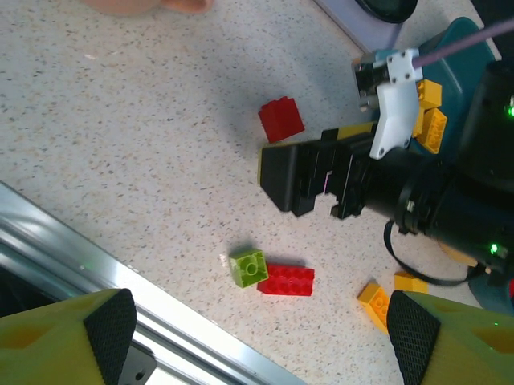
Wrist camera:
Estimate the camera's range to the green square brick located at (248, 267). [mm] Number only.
334
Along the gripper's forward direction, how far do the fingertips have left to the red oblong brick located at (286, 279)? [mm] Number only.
199
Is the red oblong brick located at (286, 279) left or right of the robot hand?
right
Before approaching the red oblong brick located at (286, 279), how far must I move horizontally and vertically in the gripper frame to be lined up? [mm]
right: 28, down: 172
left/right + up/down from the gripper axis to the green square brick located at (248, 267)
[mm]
left: 14, down: 151
